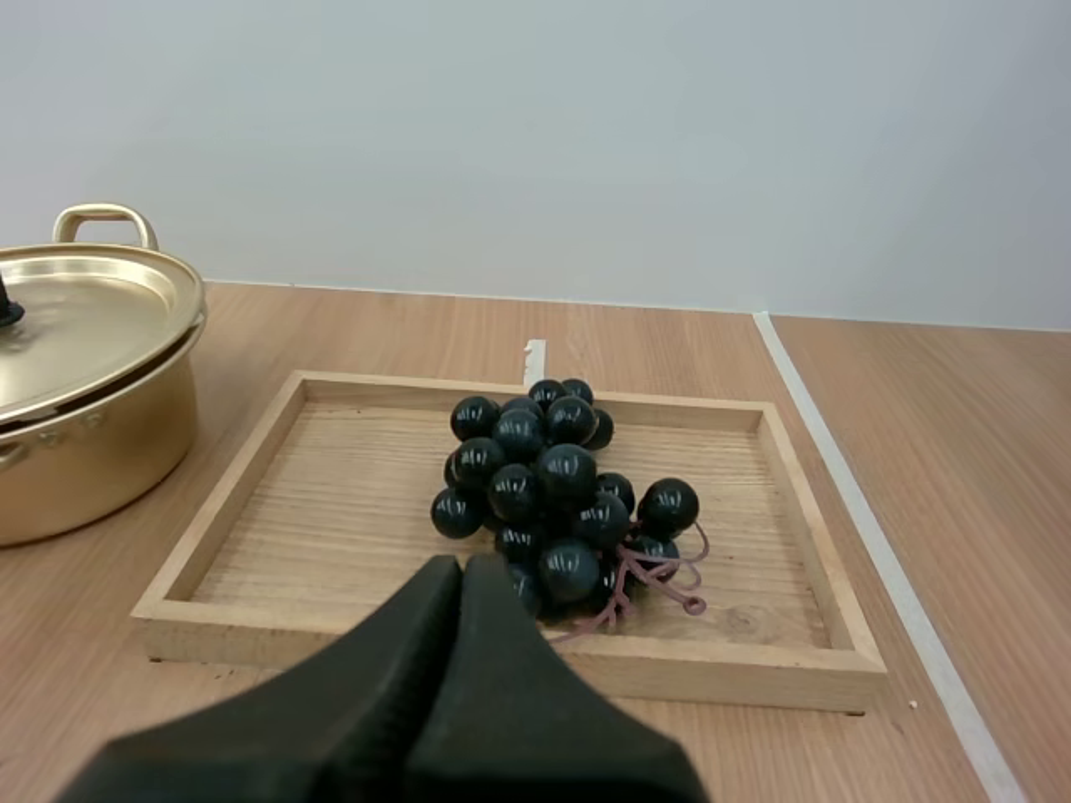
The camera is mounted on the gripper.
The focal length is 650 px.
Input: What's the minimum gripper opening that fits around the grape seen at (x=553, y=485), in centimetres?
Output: About 2.0 centimetres.
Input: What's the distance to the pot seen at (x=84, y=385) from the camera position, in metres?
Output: About 0.243 metres.
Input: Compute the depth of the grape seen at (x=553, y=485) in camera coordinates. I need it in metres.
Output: About 0.226 metres.
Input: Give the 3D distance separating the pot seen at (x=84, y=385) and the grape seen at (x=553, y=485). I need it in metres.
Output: About 0.181 metres.
